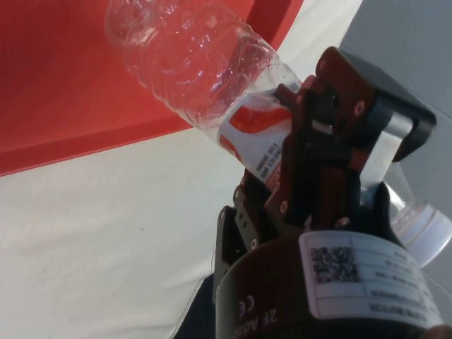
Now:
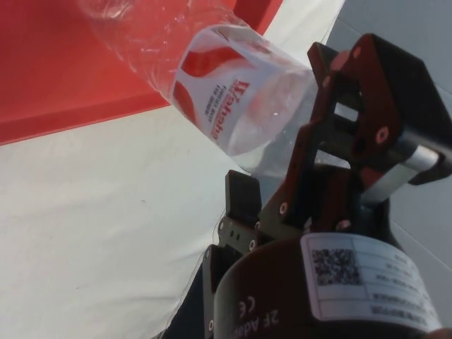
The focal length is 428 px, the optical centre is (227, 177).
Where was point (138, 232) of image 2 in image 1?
[136, 260]
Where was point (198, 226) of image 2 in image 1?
[198, 252]
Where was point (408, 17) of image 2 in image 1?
[406, 41]
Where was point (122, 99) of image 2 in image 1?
[128, 126]
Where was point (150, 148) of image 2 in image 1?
[153, 175]
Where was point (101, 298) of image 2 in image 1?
[95, 330]
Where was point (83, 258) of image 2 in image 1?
[79, 290]
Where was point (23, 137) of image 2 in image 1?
[23, 167]
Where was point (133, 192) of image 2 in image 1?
[134, 220]
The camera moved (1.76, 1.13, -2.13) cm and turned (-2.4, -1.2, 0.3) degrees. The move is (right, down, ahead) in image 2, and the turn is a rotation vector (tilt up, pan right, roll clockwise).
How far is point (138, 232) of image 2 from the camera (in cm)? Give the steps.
Match in image 1: (136, 260)
Lens distortion: small
Corrected for the turn = (136, 260) rotated by (2.4, 1.2, -0.3) degrees = (146, 242)
Parallax in y = 242 - 232 = 10 px
Pixels from centre = 242 - 177 = 65 px
Depth = (focal length * move down - pixels from centre * move ahead) / parallax = (428 * 1.13 - 65 * (-2.13)) / 10 = (483.64 - (-138.45)) / 10 = 622.09 / 10 = 62.2 cm
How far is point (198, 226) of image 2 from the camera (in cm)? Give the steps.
Match in image 1: (198, 252)
Lens distortion: small
Corrected for the turn = (198, 252) rotated by (2.4, 1.2, -0.3) degrees = (207, 234)
Parallax in x = 207 - 198 = 9 px, too small to triangulate
Depth ~ 79.1 cm
